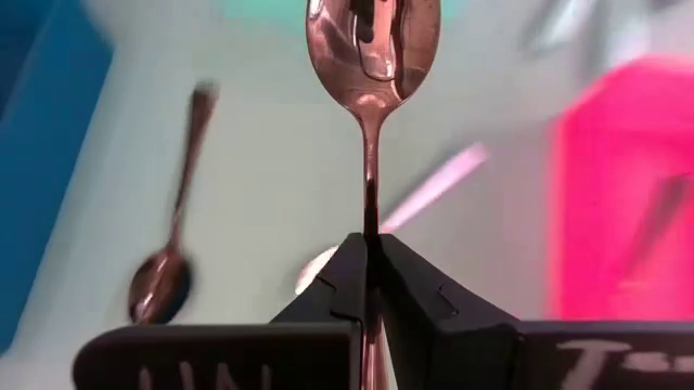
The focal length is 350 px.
- What depth does the camera see pixel (569,75) at? Answer in m.
- 0.293 metres.
- So how far away from us is pixel (338,150) in this picture? Answer in m.
- 0.267 metres.
- What's the z-distance of pixel (423,239) from the camera? Answer in m.
- 0.260 metres.
- Estimate the camera's range to pixel (90,199). Answer in m.
- 0.249 metres.
- Which one is farther, camera-wise: pixel (432,369) or pixel (143,74)?
- Pixel (143,74).
